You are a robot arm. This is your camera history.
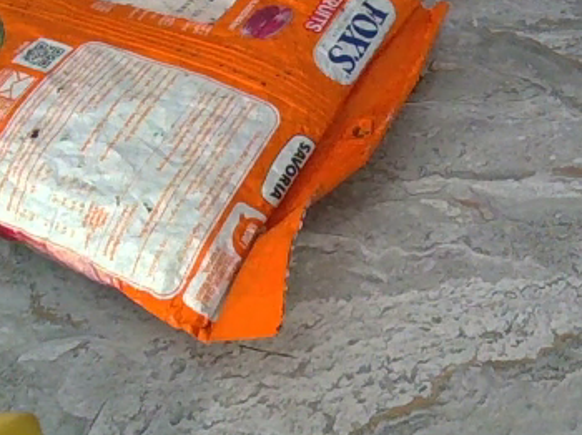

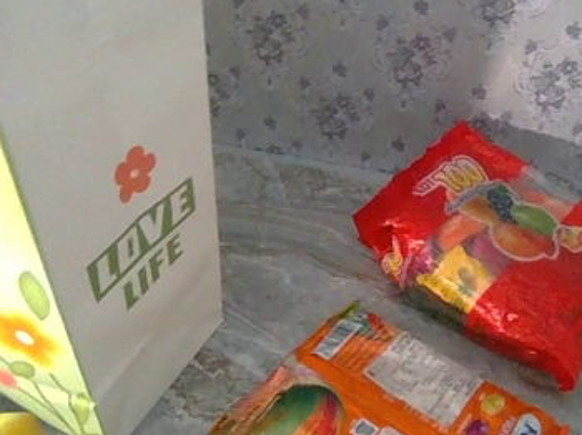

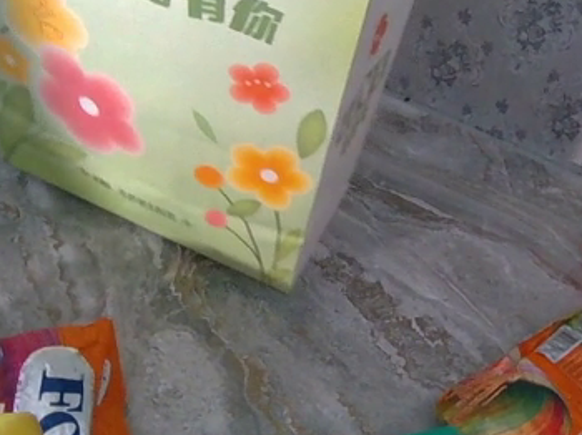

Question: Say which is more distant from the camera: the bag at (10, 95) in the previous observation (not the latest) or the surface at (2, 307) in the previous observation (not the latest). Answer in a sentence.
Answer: Measured from the camera, the farther of the bag at (10, 95) in the previous observation (not the latest) and the surface at (2, 307) in the previous observation (not the latest) is the surface at (2, 307) in the previous observation (not the latest).

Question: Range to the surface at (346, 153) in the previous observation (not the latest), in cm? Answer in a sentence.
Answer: The camera is separated from the surface at (346, 153) in the previous observation (not the latest) by 58.5 centimeters.

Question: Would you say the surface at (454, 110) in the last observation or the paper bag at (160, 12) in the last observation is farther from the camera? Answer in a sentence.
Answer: Seen from the camera, of the surface at (454, 110) in the last observation and the paper bag at (160, 12) in the last observation the further one is the surface at (454, 110) in the last observation.

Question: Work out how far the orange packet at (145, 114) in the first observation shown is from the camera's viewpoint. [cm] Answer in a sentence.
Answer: The camera is separated from the orange packet at (145, 114) in the first observation shown by 17.1 centimeters.

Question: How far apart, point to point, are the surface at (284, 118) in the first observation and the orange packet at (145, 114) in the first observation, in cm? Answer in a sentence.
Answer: Measured point to point, the surface at (284, 118) in the first observation and the orange packet at (145, 114) in the first observation are 3.6 centimeters apart.

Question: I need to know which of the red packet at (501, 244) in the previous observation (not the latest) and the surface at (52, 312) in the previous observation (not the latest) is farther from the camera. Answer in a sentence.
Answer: Of the red packet at (501, 244) in the previous observation (not the latest) and the surface at (52, 312) in the previous observation (not the latest), the one sitting further away is the red packet at (501, 244) in the previous observation (not the latest).

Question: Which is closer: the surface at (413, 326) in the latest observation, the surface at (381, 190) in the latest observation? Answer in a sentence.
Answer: Between the surface at (413, 326) in the latest observation and the surface at (381, 190) in the latest observation, the one closer to the camera is the surface at (413, 326) in the latest observation.

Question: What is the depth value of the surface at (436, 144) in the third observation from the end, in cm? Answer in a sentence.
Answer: The estimated depth of the surface at (436, 144) in the third observation from the end from the camera is 19.3 centimeters.

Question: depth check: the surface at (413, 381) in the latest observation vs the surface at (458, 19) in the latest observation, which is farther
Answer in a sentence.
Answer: Of the surface at (413, 381) in the latest observation and the surface at (458, 19) in the latest observation, the camera is farther from the surface at (458, 19) in the latest observation.

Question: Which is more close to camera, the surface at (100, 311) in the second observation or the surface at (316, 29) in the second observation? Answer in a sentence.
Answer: Weighing the surface at (100, 311) in the second observation against the surface at (316, 29) in the second observation for camera distance, the nearer is the surface at (100, 311) in the second observation.

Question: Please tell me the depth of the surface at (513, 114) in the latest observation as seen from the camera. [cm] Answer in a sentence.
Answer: In camera coordinates, the surface at (513, 114) in the latest observation has a depth of 55.1 centimeters.

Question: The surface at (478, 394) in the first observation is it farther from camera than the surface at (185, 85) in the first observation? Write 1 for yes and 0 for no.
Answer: 0

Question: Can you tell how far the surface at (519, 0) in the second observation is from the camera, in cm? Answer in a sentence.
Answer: The range from the camera to the surface at (519, 0) in the second observation is 45.7 centimeters.

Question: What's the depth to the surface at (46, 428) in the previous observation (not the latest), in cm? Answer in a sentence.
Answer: The picture puts the surface at (46, 428) in the previous observation (not the latest) at a depth of 38.5 centimeters.

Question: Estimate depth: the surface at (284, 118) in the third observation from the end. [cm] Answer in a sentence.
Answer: The depth at the surface at (284, 118) in the third observation from the end is 17.3 centimeters.

